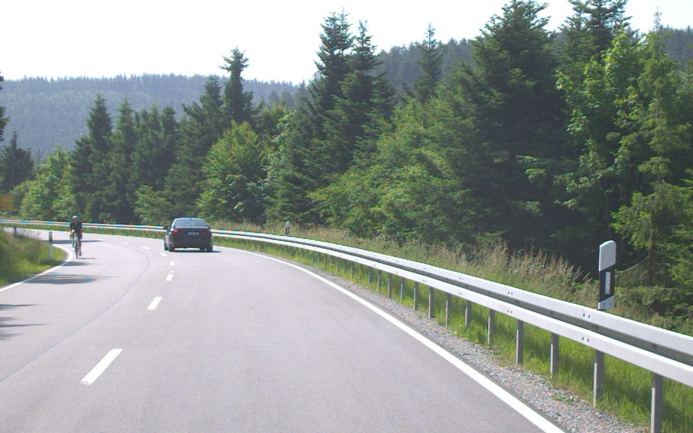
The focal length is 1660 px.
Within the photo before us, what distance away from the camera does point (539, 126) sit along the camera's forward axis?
5134cm

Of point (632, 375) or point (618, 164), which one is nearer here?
point (632, 375)

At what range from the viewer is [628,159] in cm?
5048

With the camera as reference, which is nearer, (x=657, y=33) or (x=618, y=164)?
(x=657, y=33)

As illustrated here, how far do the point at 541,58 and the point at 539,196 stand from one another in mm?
4343

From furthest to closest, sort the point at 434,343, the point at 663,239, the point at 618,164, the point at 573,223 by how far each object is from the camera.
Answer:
the point at 573,223
the point at 618,164
the point at 663,239
the point at 434,343

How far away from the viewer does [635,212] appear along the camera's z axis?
146 ft

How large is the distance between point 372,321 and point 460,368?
7.11m

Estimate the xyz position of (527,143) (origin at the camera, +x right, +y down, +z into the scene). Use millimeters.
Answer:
(5593, -2247, 51259)

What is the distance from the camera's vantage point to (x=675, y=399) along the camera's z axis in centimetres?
1254

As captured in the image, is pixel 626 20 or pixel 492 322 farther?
pixel 626 20

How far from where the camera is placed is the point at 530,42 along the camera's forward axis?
51695mm

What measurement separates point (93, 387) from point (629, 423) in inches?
191

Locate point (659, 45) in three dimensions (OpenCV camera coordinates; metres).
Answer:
(9.54, -5.17, 50.70)

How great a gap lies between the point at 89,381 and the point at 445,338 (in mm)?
6550

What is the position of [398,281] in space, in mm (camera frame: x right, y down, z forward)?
(1051, 1302, 33548)

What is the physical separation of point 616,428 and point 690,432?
2.72ft

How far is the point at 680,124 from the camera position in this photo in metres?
44.5

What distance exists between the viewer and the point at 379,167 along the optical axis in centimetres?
7625

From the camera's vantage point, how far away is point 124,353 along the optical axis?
724 inches

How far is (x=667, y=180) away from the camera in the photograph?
4753 cm

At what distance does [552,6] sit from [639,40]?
24.2ft

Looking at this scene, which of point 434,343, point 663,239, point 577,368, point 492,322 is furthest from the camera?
point 663,239
